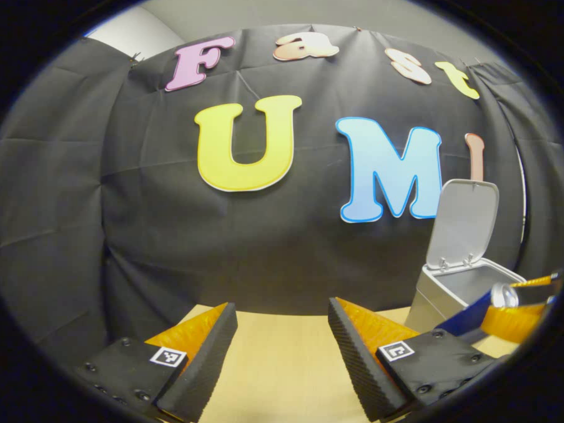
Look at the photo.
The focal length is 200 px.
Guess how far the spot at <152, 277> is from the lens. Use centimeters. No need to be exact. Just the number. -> 62
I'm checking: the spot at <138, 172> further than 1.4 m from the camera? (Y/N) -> N.
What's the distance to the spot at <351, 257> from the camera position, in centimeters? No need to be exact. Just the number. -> 55
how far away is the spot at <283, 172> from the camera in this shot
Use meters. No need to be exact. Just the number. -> 0.56
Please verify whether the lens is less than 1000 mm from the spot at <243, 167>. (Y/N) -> Y.
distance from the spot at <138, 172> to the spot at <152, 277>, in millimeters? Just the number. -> 461
